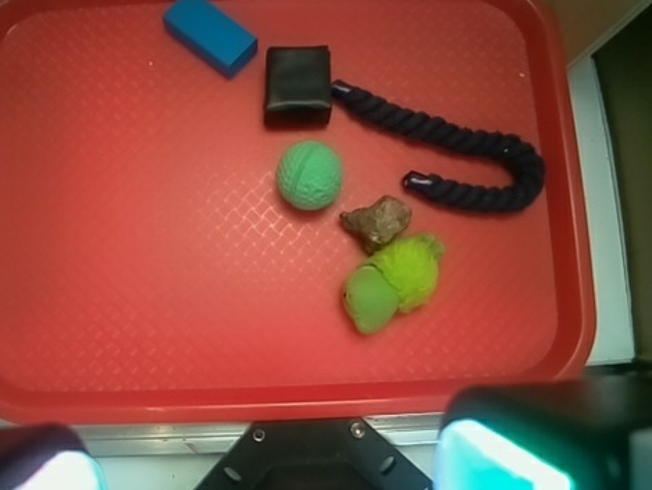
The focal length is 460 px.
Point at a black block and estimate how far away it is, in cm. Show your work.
Location: (298, 87)
Endpoints: (298, 48), (298, 127)
Span in pixels = 127 - 48 = 79 px
Physical span ≈ 5.4 cm
Depth = focal length · physical span / span in pixels = 460 · 5.4 / 79 = 31.4 cm
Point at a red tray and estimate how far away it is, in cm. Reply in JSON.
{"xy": [132, 357], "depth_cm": 30.0}
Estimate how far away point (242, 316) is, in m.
0.303
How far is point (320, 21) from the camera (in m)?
0.324
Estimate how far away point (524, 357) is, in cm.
30.4
